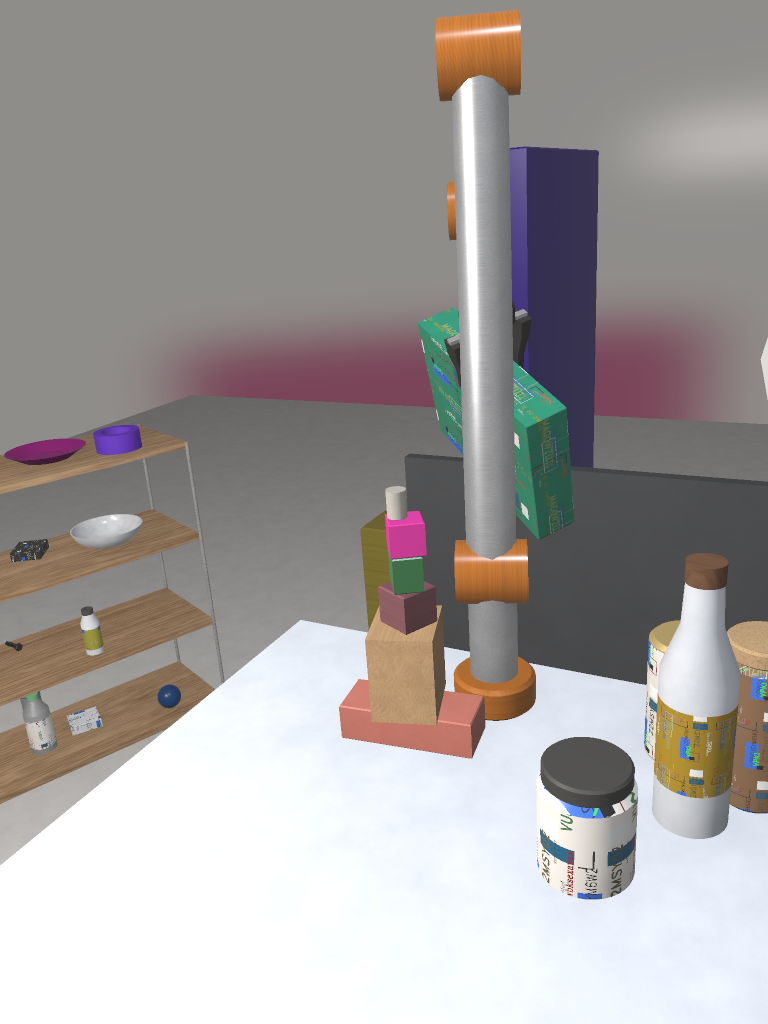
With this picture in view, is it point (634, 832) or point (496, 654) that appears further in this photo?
point (496, 654)

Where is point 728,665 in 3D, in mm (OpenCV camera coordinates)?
(259, 116, 642)

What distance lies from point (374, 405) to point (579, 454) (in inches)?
129.53

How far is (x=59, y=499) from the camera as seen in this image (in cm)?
441.7

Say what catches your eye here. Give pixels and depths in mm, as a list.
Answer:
- bottle (697, 709): 646 mm
- cap (396, 503): 753 mm

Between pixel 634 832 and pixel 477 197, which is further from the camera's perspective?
pixel 477 197

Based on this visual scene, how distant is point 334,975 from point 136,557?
68.39 inches

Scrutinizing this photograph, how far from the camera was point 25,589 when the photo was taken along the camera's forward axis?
2.039 metres

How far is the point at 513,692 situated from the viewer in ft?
2.775

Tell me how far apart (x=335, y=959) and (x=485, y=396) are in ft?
1.553

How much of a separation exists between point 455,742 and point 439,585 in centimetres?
60.3

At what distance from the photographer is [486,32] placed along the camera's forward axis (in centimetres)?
69.9

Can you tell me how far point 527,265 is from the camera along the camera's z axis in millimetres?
2133

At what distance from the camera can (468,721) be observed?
2.608 feet

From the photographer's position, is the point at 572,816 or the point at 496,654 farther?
the point at 496,654

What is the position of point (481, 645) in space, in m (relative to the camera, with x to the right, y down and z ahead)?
(0.097, 0.133, 0.848)

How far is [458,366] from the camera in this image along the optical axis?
109.0 centimetres

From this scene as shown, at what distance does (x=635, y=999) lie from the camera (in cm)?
55.5
